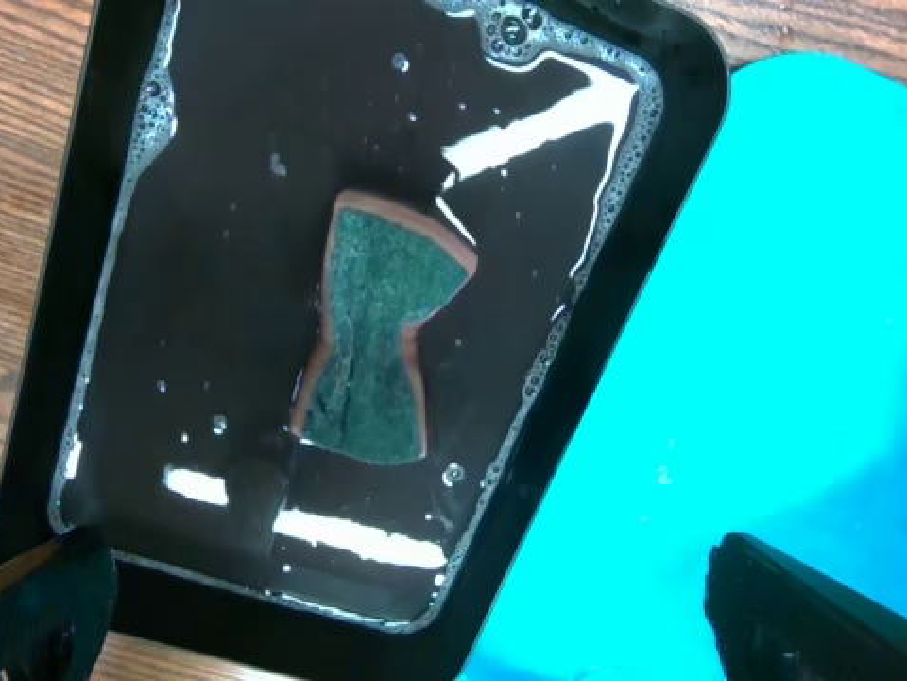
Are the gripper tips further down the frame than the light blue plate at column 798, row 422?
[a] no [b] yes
[b] yes
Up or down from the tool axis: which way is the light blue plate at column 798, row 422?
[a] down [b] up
[a] down
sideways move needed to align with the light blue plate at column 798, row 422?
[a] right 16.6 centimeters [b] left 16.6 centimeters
[a] right 16.6 centimeters
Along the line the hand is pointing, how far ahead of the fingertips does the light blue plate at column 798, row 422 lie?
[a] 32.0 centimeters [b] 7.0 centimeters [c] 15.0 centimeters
[c] 15.0 centimeters
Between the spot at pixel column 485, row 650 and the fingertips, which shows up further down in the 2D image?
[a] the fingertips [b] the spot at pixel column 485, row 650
[b] the spot at pixel column 485, row 650
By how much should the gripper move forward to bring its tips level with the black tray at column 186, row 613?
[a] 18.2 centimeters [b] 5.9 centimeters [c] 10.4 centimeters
[c] 10.4 centimeters
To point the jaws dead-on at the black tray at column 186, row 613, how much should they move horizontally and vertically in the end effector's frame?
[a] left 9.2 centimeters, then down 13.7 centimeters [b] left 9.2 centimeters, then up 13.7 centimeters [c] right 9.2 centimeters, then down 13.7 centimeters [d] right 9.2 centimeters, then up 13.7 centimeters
[a] left 9.2 centimeters, then down 13.7 centimeters
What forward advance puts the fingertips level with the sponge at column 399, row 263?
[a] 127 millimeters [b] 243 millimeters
[a] 127 millimeters
